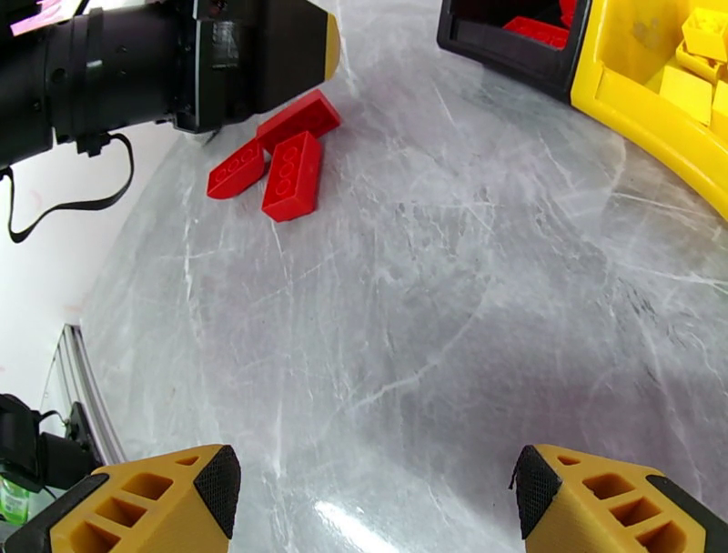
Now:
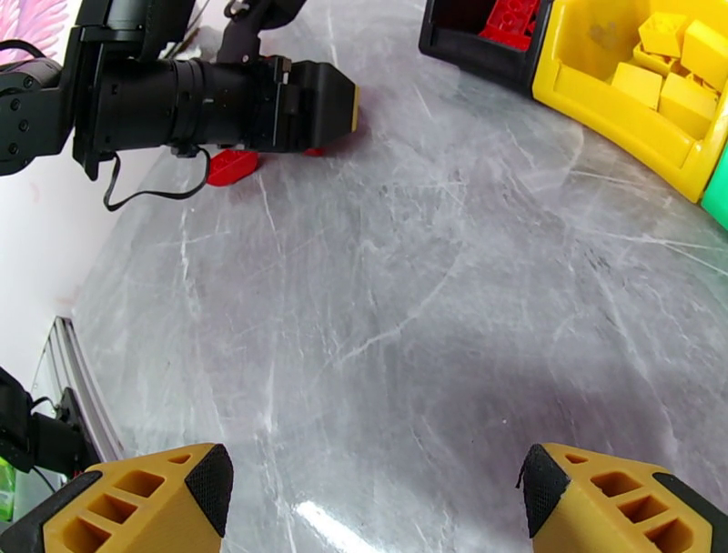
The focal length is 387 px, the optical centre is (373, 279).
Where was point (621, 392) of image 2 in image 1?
[654, 455]
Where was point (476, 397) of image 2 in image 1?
[500, 457]
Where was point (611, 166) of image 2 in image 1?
[656, 188]
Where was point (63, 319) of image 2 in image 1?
[72, 327]
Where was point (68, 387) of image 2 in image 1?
[77, 402]
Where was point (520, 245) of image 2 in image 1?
[557, 283]
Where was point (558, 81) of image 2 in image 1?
[600, 87]
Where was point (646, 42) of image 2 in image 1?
[689, 41]
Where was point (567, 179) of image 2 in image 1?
[609, 203]
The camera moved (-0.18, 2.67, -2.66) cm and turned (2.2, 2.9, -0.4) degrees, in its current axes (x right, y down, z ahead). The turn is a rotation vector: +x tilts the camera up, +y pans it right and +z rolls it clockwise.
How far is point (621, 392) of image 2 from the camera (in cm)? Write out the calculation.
Same point in image 1: (654, 455)
Lens distortion: too large to triangulate
Estimated depth ≈ 13.9 cm
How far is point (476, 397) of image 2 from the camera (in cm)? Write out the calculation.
Same point in image 1: (500, 457)
Lens distortion: too large to triangulate
Estimated depth ≈ 17.0 cm
